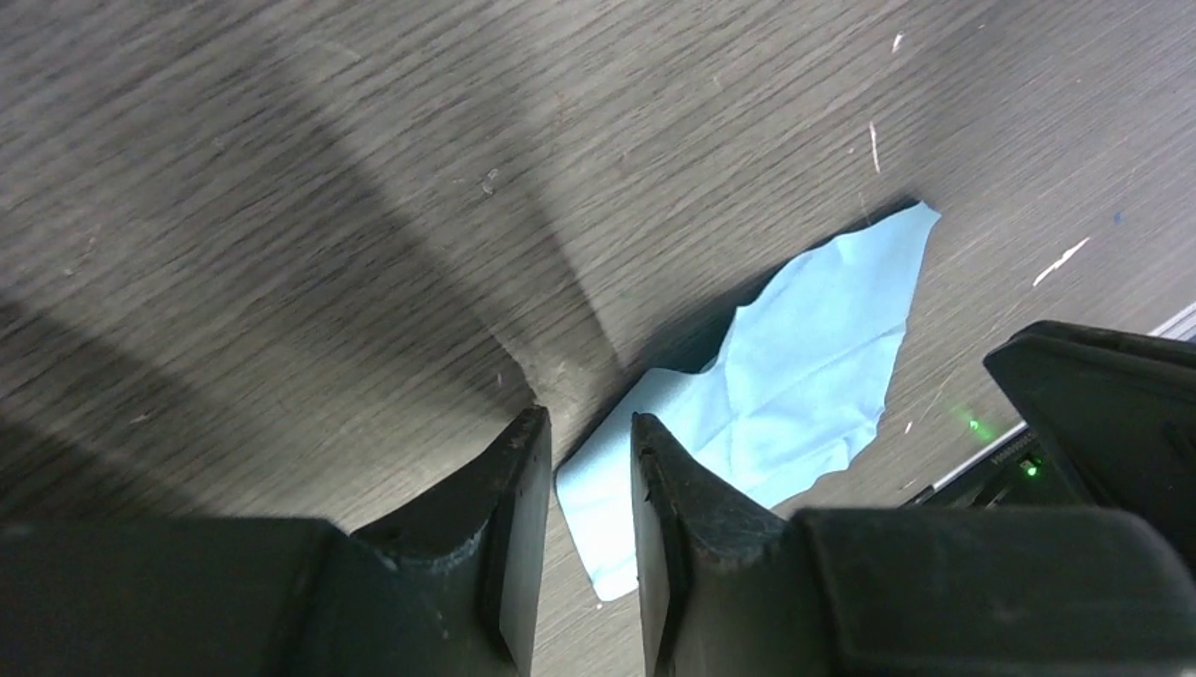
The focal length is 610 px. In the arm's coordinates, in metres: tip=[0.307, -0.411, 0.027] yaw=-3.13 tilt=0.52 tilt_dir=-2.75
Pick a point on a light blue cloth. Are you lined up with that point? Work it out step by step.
Light blue cloth: at (775, 416)
Going straight down, the gripper lands at: (575, 398)
Gap right in the image ≈ 0.073 m
Gap up in the image ≈ -0.039 m
Image right, in the arm's axes = (cos(yaw), sin(yaw)) = (cos(-3.13), sin(-3.13)) = (-1.000, -0.012)
Image up, in the arm's axes = (-sin(yaw), cos(yaw)) = (0.012, -1.000)
Move = gap right * image right + gap up * image up = 0.073 * (-1.000, -0.012) + (-0.039) * (0.012, -1.000) = (-0.073, 0.038) m
Target = tip + move = (0.307, -0.411) + (-0.073, 0.038) = (0.234, -0.373) m
Distance to move = sqrt((-0.073)^2 + 0.038^2) = 0.082 m
Lined up (within 0.02 m)? 0.082 >= 0.02, so no
